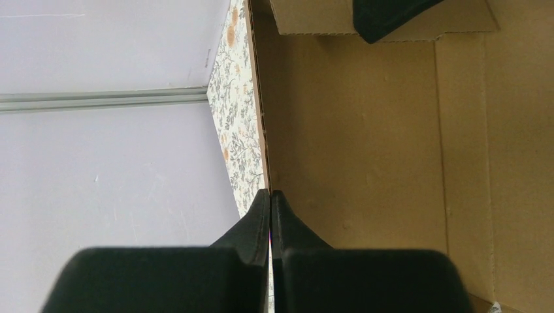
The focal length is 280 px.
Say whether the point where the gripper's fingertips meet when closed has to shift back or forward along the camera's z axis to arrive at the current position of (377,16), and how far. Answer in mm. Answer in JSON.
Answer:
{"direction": "back", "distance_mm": 38}

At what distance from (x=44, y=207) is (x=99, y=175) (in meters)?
0.111

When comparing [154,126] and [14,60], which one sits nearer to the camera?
[14,60]

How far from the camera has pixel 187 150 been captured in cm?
70.4

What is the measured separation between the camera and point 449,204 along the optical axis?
19.1 centimetres

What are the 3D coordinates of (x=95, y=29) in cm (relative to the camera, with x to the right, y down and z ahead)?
(-33.3, -23.6, 50.4)

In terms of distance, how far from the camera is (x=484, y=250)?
0.180m

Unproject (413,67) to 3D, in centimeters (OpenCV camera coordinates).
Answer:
(8.8, -6.0, 18.2)

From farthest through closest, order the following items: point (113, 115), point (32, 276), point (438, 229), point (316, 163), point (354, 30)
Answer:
point (113, 115) > point (32, 276) > point (438, 229) > point (316, 163) > point (354, 30)

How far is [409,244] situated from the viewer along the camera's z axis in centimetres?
18.7

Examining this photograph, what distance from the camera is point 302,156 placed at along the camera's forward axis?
0.553ft

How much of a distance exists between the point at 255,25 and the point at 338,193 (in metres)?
0.109

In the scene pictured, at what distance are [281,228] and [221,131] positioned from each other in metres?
0.592

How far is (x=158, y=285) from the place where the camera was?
31 mm

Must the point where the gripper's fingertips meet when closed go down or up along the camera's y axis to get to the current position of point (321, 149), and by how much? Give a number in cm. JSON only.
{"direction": "up", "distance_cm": 2.5}

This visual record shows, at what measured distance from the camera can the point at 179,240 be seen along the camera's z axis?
2.010ft

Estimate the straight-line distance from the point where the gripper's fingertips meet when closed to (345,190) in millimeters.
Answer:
50

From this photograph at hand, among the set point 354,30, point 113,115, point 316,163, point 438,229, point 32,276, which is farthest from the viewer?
point 113,115

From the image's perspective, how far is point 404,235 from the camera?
186 mm

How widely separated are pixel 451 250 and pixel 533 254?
0.045 m

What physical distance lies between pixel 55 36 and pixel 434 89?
2.005 feet

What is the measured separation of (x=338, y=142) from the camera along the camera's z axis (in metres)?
0.173

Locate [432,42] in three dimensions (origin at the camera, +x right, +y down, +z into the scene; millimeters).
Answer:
(101, -77, 183)

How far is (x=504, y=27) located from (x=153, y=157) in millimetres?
666

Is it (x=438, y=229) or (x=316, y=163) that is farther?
(x=438, y=229)

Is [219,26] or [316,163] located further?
[219,26]

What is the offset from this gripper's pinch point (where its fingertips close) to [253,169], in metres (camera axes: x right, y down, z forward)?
(-0.043, -0.001, 0.368)
